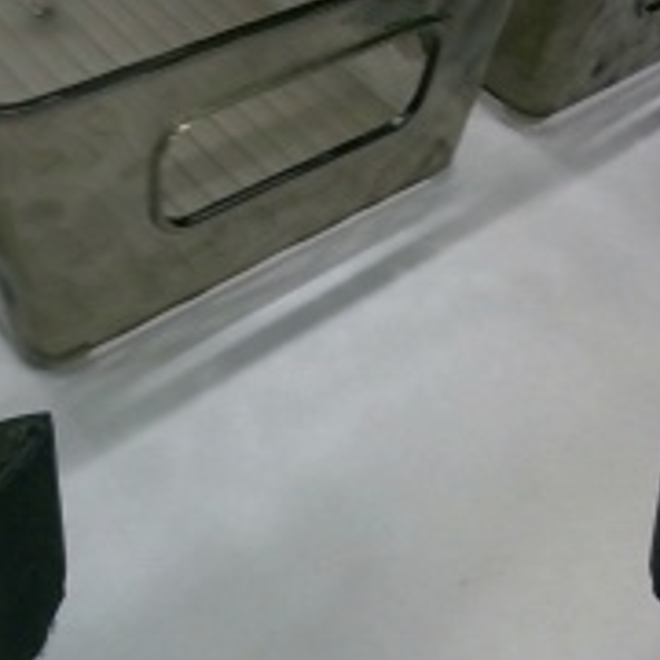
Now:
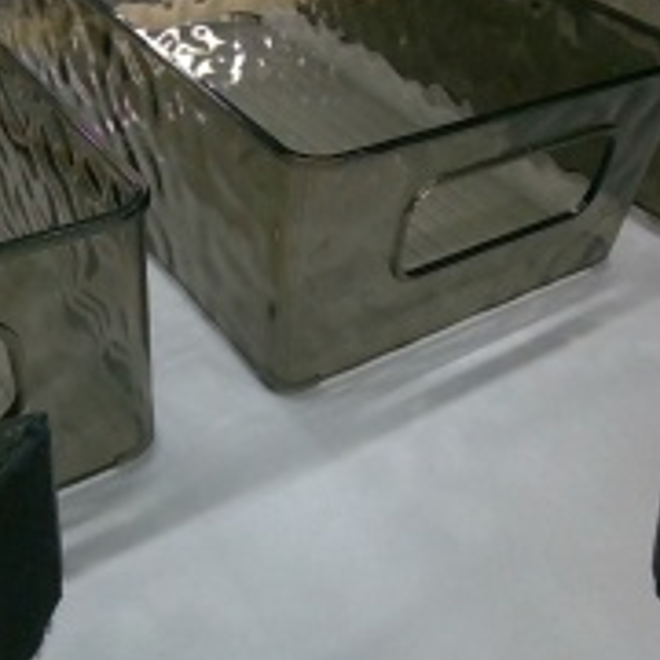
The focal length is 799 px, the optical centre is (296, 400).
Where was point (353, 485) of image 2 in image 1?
[120, 487]
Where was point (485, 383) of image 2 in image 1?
[291, 338]
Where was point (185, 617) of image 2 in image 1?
out of view
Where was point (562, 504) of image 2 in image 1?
[365, 493]
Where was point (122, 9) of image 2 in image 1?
out of view
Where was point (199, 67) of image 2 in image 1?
out of view
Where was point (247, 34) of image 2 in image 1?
out of view
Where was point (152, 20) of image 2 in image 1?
out of view
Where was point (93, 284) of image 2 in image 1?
out of view
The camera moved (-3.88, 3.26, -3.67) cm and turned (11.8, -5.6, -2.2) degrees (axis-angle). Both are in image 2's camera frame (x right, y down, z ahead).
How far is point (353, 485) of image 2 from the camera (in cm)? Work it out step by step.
In image 1: (120, 487)
Lens distortion: small
Corrected for the turn = (120, 487) rotated by (-11.8, 5.6, 2.2) degrees = (188, 651)
Parallax in y = 651 - 485 = 166 px
Pixels from centre = 651 - 400 = 251 px
Depth = (focal length · move down - pixels from centre · move ahead) / parallax = (799 · 3.26 - 251 · (-3.67)) / 166 = (2604.74 - (-921.17)) / 166 = 3525.91 / 166 = 21.2 cm
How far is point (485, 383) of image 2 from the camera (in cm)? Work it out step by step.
In image 1: (291, 338)
Lens distortion: small
Corrected for the turn = (291, 338) rotated by (-11.8, 5.6, 2.2) degrees = (369, 505)
Parallax in y = 505 - 383 = 122 px
Pixels from centre = 505 - 400 = 105 px
Depth = (focal length · move down - pixels from centre · move ahead) / parallax = (799 · 3.26 - 105 · (-3.67)) / 122 = (2604.74 - (-385.35)) / 122 = 2990.09 / 122 = 24.5 cm
